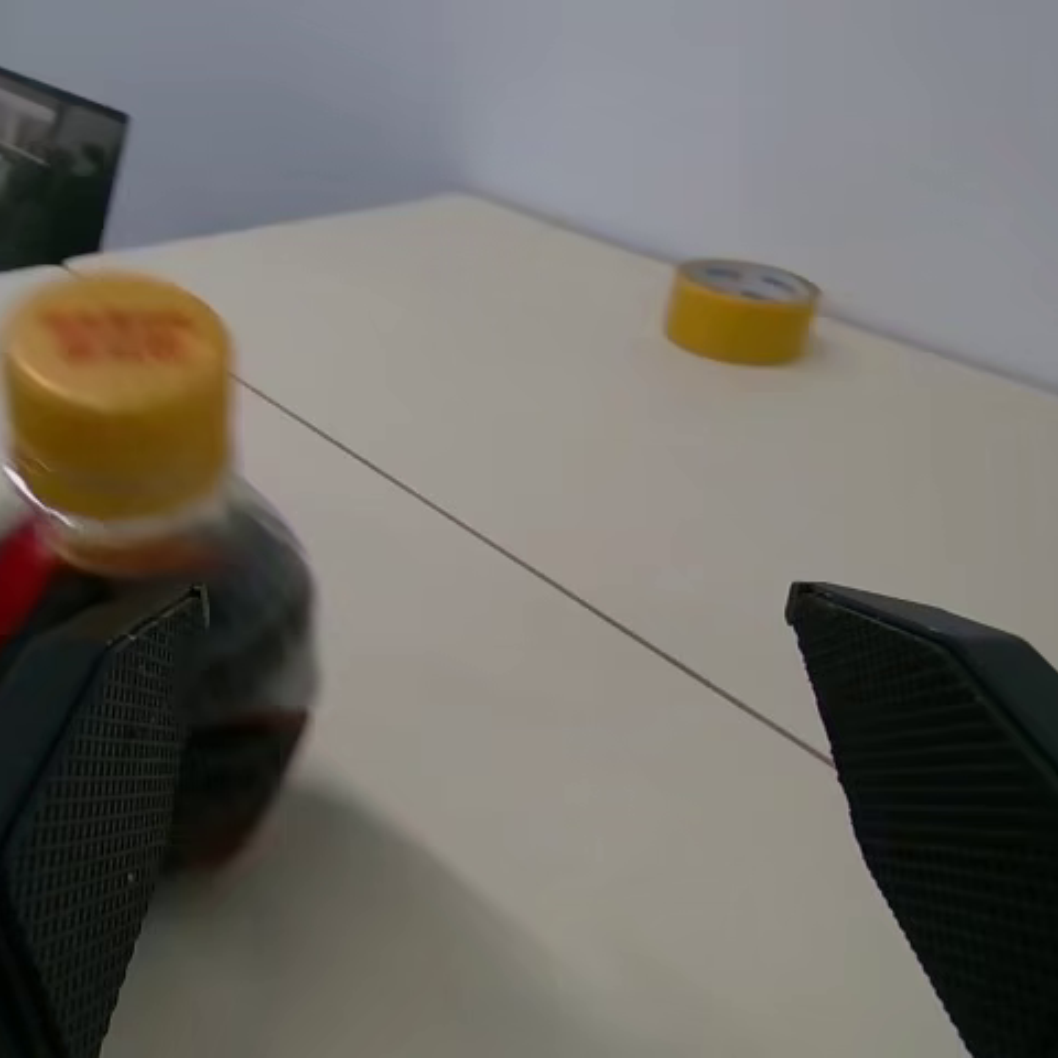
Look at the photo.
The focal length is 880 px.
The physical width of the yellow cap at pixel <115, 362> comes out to 0.03m.
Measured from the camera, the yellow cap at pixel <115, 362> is 0.12m away.
